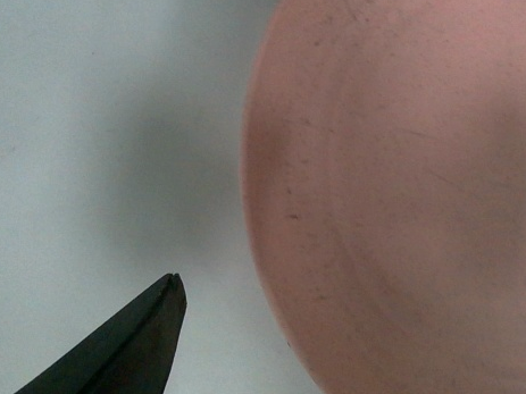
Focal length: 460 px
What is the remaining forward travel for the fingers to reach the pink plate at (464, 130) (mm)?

82 mm

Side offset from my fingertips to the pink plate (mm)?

Right by 47 mm

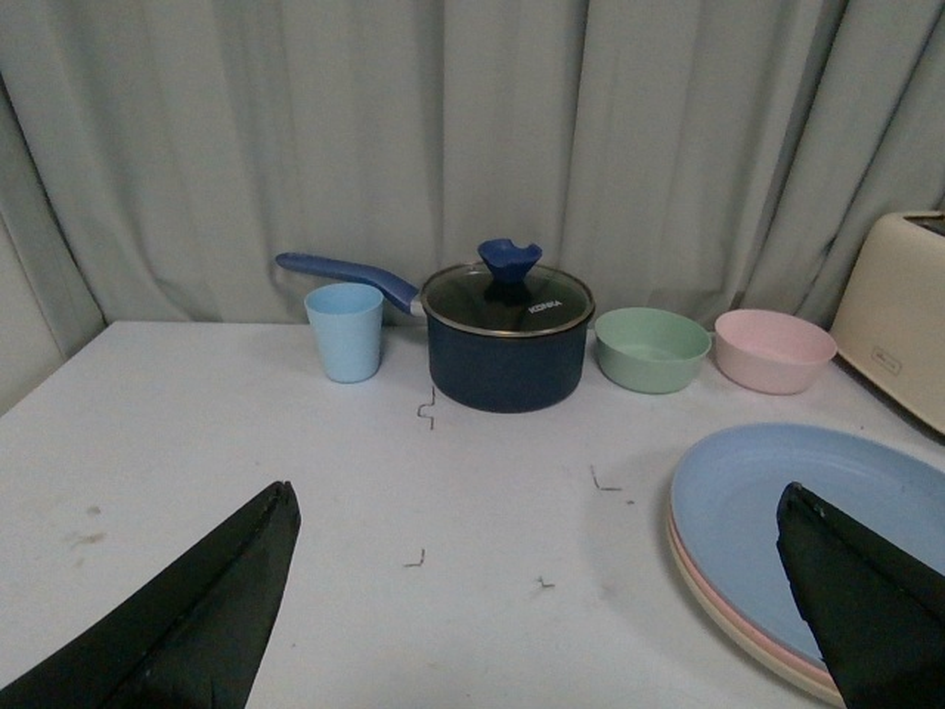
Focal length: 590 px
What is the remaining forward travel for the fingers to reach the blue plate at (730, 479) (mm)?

276 mm

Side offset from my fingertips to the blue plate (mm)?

Right by 195 mm

